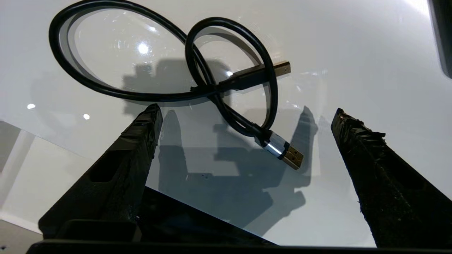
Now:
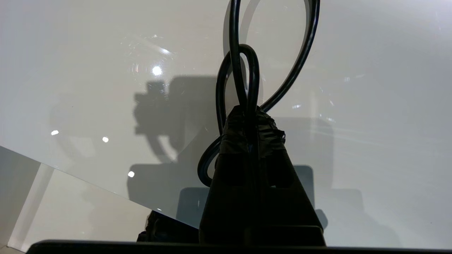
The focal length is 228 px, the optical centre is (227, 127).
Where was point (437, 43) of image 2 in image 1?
[390, 43]
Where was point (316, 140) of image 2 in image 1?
[280, 122]
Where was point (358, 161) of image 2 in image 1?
[315, 142]
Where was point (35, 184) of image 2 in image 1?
[14, 153]
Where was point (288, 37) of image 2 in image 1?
[261, 27]
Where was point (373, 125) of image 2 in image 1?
[331, 112]
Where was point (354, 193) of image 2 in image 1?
[309, 170]
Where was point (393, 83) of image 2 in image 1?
[351, 75]
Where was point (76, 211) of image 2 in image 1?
[55, 182]
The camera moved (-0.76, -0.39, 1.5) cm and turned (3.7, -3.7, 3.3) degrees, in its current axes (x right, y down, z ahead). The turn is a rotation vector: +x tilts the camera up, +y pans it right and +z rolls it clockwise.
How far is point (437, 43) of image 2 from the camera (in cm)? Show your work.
Match in image 1: (390, 43)
Lens distortion: small
Without the rotation = (390, 43) rotated by (-3.7, 3.7, -3.3) degrees = (404, 46)
Disparity in x = 404 − 437 = -33 px
Pixels from centre = 404 − 227 = 177 px
Depth = (focal length × move right − pixels from centre × move ahead) ÷ disparity = (228 × (-0.76) − 177 × 1.5) ÷ (-33) = (-173.28 − 265.5) ÷ (-33) = -438.78 ÷ (-33) = 13.3 cm
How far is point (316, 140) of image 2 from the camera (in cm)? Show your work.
Match in image 1: (280, 122)
Lens distortion: small
Without the rotation = (280, 122) rotated by (-3.7, 3.7, -3.3) degrees = (296, 133)
Disparity in x = 296 − 316 = -20 px
Pixels from centre = 296 − 227 = 69 px
Depth = (focal length × move right − pixels from centre × move ahead) ÷ disparity = (228 × (-0.76) − 69 × 1.5) ÷ (-20) = (-173.28 − 103.5) ÷ (-20) = -276.78 ÷ (-20) = 13.8 cm
